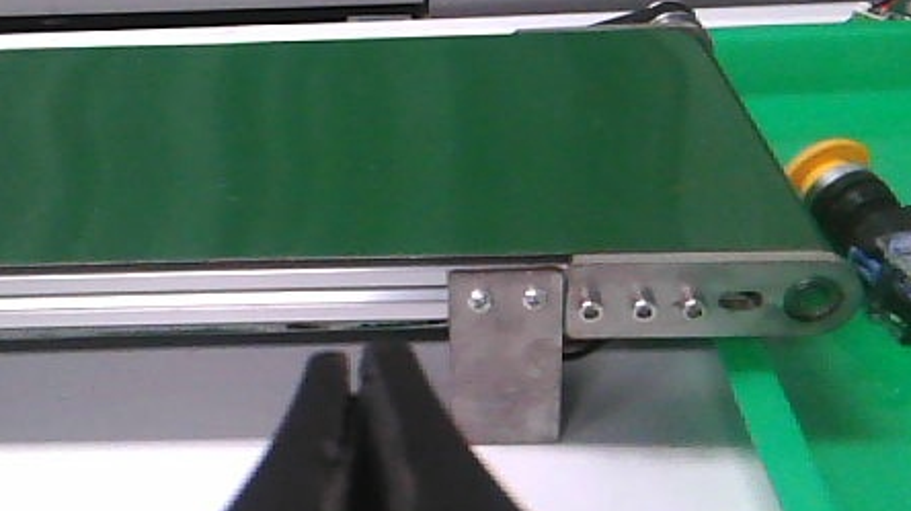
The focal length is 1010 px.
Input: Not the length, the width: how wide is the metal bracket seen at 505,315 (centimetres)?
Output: Just about 3.3 centimetres.
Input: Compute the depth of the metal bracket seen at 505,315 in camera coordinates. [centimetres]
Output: About 29.5 centimetres from the camera.
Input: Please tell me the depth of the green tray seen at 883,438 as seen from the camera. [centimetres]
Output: 31.2 centimetres.
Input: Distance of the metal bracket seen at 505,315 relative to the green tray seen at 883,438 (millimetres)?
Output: roughly 125 millimetres
